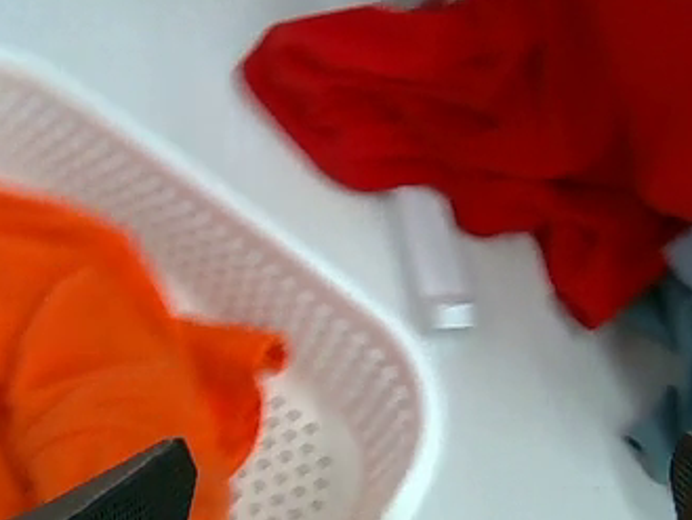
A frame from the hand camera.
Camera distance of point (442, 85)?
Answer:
0.514 m
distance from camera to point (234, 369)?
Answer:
0.419 m
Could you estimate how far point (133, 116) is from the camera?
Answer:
0.563 m
